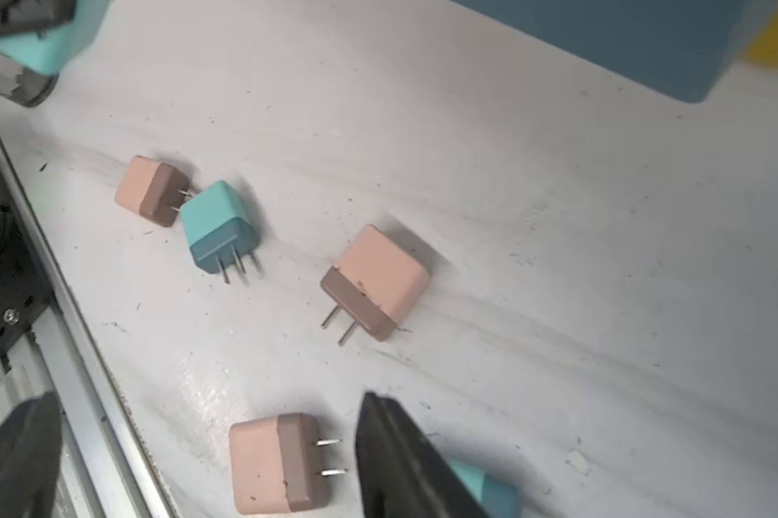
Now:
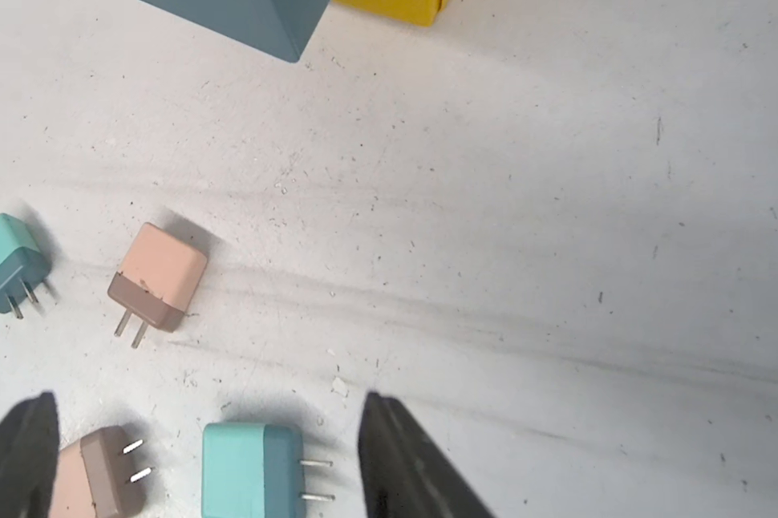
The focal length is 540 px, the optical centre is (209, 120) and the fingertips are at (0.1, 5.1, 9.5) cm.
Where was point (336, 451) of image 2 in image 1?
out of view
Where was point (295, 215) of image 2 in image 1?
[544, 257]
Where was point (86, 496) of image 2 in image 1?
[278, 472]
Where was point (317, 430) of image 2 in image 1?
[541, 499]
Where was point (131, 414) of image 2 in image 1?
[326, 409]
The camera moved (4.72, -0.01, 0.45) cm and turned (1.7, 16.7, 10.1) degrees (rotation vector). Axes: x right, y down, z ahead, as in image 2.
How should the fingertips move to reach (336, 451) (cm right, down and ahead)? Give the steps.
In image 1: out of view, so can't triangulate
Depth ≈ 26.7 cm
Right of the camera ≈ 6.3 cm
Down from the camera ≈ 15.3 cm
Offset = (right, down, depth) - fingertips = (6.3, 15.3, 26.7) - (0.1, 5.1, 9.5) = (6.2, 10.2, 17.2) cm
Between the fingers? no
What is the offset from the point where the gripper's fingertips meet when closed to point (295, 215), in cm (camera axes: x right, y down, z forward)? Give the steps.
In image 1: (544, 257)
Lens distortion: small
With the camera's turn undone = (544, 257) rotated by (-1.7, -16.7, -10.1) degrees = (374, 215)
Disparity in x = 374 - 295 = 79 px
Pixels from centre = 374 - 209 = 165 px
Depth = (focal length * move right - pixels from centre * move ahead) / disparity = (540 * 4.72 - 165 * 0.45) / 79 = (2548.8 - 74.25) / 79 = 2474.55 / 79 = 31.3 cm
Right of the camera ≈ 5.0 cm
Down from the camera ≈ 5.2 cm
Offset = (right, down, depth) - fingertips = (5.0, 5.2, 31.3) - (0.1, 5.1, 9.5) = (4.9, 0.1, 21.8) cm
Between the fingers? no
